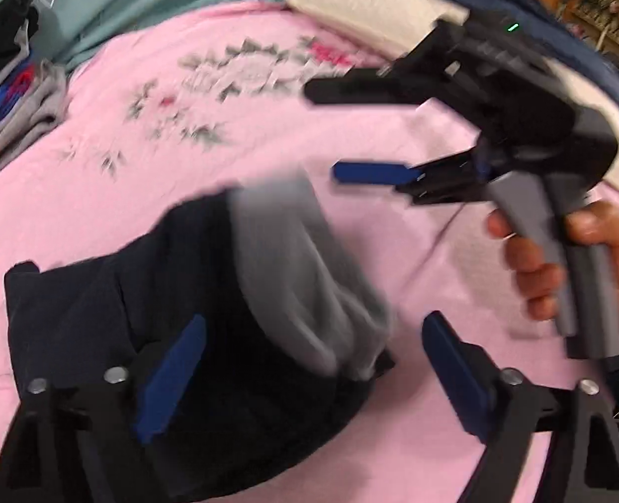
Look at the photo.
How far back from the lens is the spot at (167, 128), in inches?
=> Approx. 11.3in
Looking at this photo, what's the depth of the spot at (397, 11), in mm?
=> Approx. 370mm
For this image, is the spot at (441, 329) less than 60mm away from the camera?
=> Nope
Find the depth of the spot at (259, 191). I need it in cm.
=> Approx. 16.8cm
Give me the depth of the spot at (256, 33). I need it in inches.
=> Approx. 16.0in
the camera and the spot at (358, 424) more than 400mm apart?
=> Nope
